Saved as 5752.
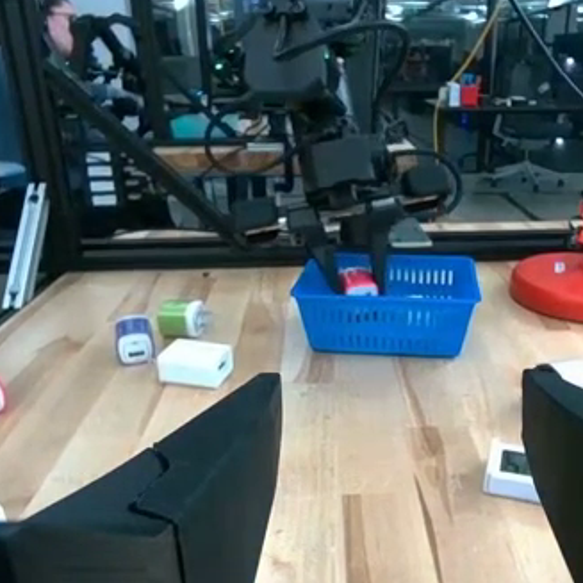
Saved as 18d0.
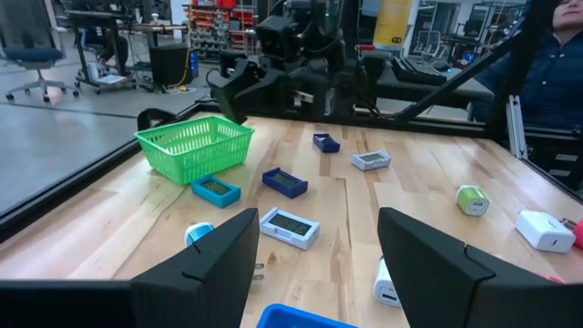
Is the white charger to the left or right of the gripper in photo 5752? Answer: Left
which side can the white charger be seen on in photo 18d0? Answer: Right
